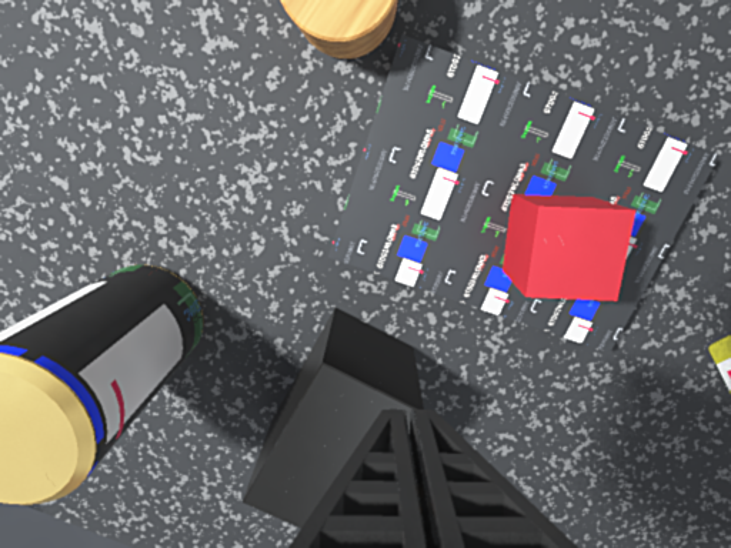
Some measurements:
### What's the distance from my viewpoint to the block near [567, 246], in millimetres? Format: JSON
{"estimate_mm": 211}

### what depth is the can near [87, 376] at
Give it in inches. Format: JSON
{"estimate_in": 7.0}

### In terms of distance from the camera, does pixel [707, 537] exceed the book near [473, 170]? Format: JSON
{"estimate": true}

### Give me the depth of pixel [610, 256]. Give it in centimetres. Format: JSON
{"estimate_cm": 21.2}

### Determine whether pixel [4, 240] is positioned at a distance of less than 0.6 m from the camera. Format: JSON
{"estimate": true}

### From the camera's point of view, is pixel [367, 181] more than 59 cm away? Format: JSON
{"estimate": false}

